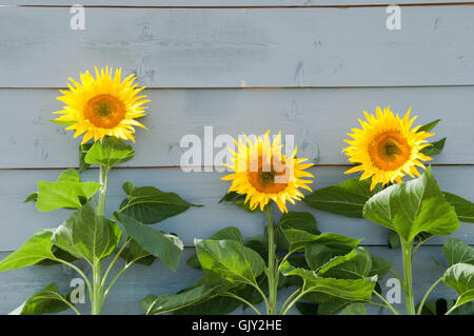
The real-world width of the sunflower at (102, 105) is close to 0.6ft.
